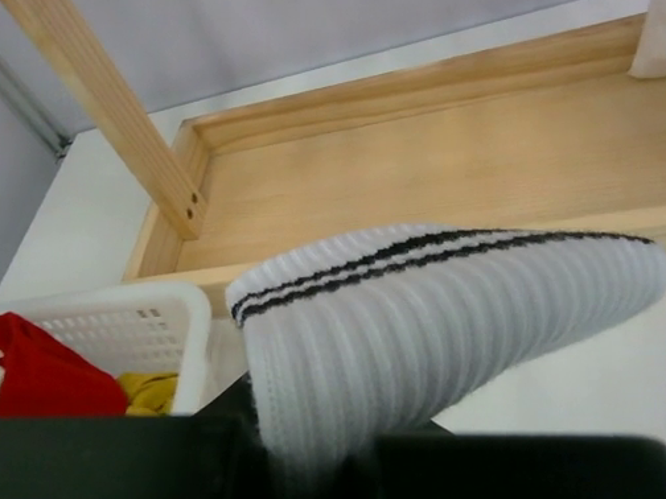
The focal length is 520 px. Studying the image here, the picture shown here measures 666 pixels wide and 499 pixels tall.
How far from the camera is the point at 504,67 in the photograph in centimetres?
49.2

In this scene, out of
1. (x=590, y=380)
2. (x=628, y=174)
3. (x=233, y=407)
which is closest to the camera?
(x=233, y=407)

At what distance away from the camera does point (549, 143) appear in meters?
0.459

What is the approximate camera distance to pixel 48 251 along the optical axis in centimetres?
58.3

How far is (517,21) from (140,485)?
26.24 inches

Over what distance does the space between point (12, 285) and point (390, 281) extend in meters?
0.609

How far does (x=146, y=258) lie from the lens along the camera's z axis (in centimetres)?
45.3

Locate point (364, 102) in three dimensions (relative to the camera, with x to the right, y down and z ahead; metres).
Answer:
(0.031, -0.149, 0.529)

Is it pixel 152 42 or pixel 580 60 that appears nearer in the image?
pixel 580 60

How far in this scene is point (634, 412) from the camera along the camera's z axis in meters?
0.308

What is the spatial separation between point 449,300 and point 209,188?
51.0 centimetres

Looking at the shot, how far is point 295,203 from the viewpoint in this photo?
1.655 feet

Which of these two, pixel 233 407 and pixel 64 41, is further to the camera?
pixel 64 41

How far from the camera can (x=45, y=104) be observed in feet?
2.422

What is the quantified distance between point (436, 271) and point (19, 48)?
78.4 cm

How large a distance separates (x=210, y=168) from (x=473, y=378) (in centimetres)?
53.6

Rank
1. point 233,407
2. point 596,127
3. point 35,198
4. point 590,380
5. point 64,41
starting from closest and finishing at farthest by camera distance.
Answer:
point 233,407 < point 590,380 < point 64,41 < point 596,127 < point 35,198

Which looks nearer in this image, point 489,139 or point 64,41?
point 64,41

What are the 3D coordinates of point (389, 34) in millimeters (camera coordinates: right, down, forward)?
(70, -268, 651)

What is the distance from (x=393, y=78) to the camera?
0.510 metres

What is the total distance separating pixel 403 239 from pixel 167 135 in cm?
64.1

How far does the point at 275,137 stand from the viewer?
0.567 m

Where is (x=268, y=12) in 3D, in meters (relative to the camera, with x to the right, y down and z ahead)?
(-0.079, -0.290, 0.633)
